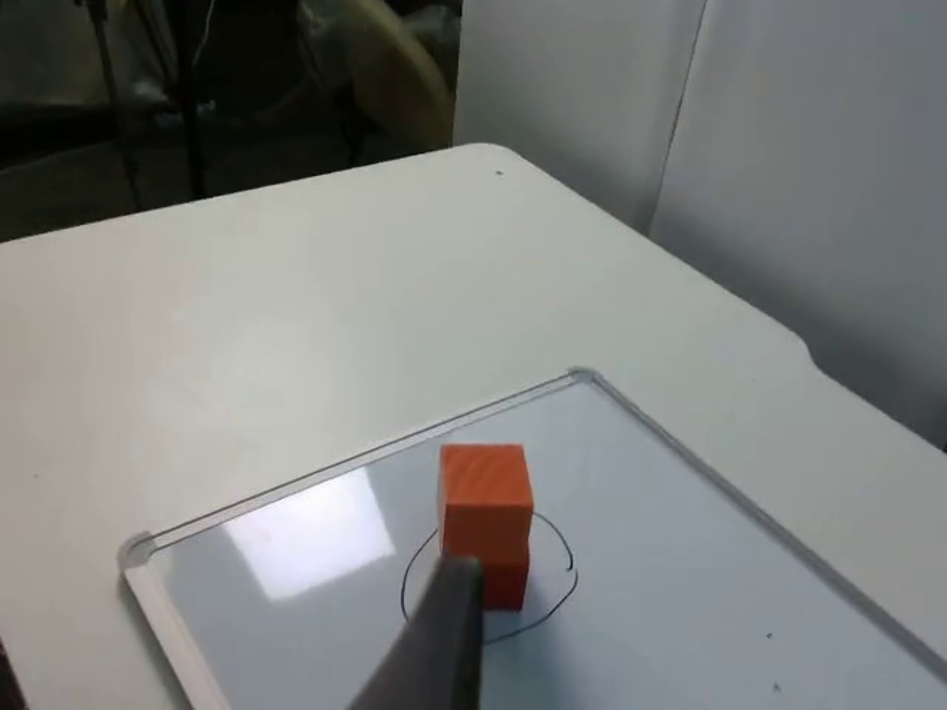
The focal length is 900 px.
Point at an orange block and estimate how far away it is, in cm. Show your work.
Pixel: (484, 477)
Opposite edges: (486, 445), (486, 567)
Size in pixels = 567 − 445 = 122 px
Physical size ≈ 7.0 cm
Depth = focal length × physical size ÷ size in pixels = 900 × 7.0 ÷ 122 = 51.6 cm
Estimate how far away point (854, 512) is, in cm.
67.1
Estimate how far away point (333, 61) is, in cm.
202.1
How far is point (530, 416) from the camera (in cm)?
71.0
